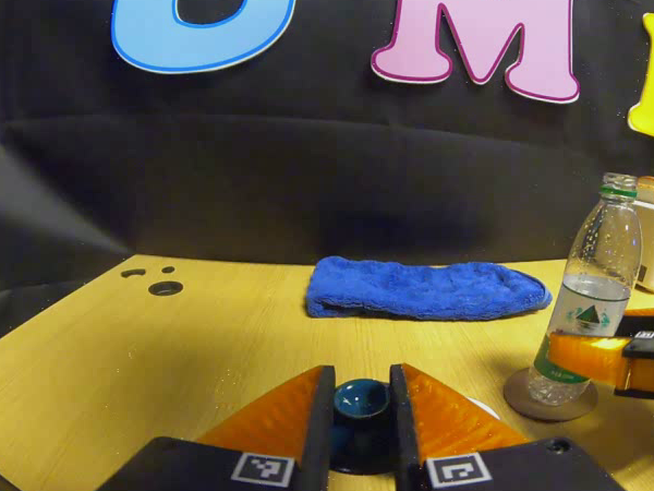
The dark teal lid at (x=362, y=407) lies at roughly 12.1cm from the camera.
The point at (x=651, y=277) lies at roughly 40.5cm from the camera.
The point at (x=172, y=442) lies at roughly 7.5cm from the camera.
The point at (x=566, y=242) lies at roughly 58.0cm from the camera.
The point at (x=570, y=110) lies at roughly 43.3cm from the camera.
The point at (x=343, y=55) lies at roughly 40.7cm from the camera.
